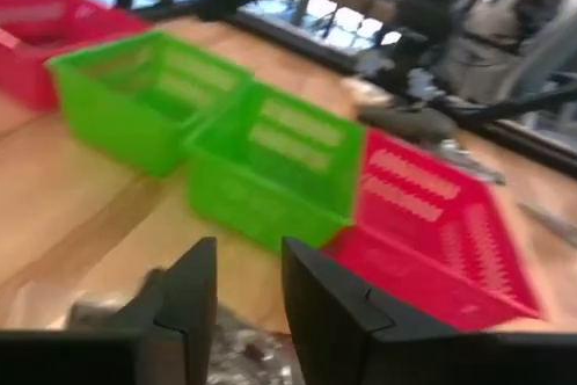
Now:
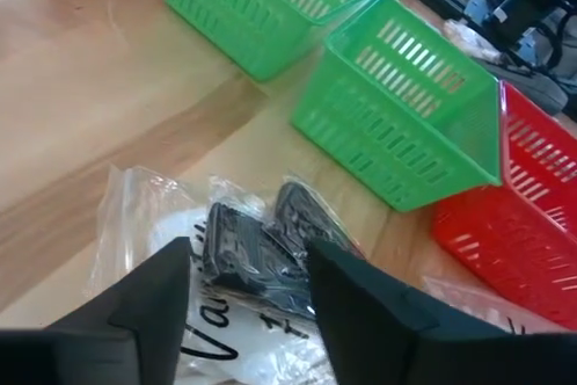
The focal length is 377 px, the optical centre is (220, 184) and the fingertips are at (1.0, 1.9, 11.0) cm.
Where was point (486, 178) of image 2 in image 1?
[338, 222]
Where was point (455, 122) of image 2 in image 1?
[341, 172]
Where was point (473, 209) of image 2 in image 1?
[347, 247]
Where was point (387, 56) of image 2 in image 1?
[275, 128]
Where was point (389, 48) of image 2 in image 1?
[274, 121]
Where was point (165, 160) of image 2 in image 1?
[69, 266]
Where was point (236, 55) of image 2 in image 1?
[133, 161]
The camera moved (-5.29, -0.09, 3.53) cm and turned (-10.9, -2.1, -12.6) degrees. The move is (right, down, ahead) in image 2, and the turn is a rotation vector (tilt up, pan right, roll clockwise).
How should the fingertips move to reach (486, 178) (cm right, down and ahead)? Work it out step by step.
In image 1: (338, 222)
Lens distortion: small
Without the rotation = (338, 222) rotated by (10.9, 2.1, 12.6) degrees = (349, 177)
Parallax in x = 349 − 486 = -137 px
Pixels from centre = 349 − 220 = 129 px
Depth = (focal length × move right − pixels from centre × move ahead) ÷ parallax = (377 × (-5.29) − 129 × 3.53) ÷ (-137) = (-1994.33 − 455.37) ÷ (-137) = -2449.7 ÷ (-137) = 17.9 cm
Right of the camera = (x − centre x) × depth ÷ focal length = (486 − 220) × 17.9 ÷ 377 = 12.6 cm
Down from the camera = (y − centre y) × depth ÷ focal length = (178 − 184) × 17.9 ÷ 377 = -0.3 cm
Offset = (right, down, depth) − fingertips = (12.6, -0.3, 17.9) − (1.0, 1.9, 11.0) = (11.6, -2.2, 6.9) cm
If I closed now, would that point be between the fingertips? no
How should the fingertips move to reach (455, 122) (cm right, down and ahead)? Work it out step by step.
In image 1: (341, 172)
Lens distortion: small
Without the rotation = (341, 172) rotated by (10.9, 2.1, 12.6) degrees = (366, 128)
Parallax in x = 366 − 455 = -89 px
Pixels from centre = 366 − 220 = 146 px
Depth = (focal length × move right − pixels from centre × move ahead) ÷ parallax = (377 × (-5.29) − 146 × 3.53) ÷ (-89) = (-1994.33 − 515.38) ÷ (-89) = -2509.71 ÷ (-89) = 28.2 cm
Right of the camera ≈ 17.9 cm
Down from the camera ≈ -4.7 cm
Offset = (right, down, depth) − fingertips = (17.9, -4.7, 28.2) − (1.0, 1.9, 11.0) = (16.9, -6.6, 17.2) cm
If I closed now, would that point be between the fingertips? no
